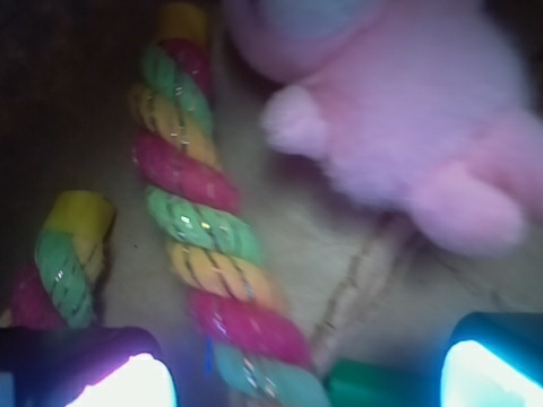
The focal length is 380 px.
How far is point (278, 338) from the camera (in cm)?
7.1
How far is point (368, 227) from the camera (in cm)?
9.6
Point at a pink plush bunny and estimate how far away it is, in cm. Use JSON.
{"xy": [404, 96], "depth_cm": 6.5}
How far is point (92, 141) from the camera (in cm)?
9.3
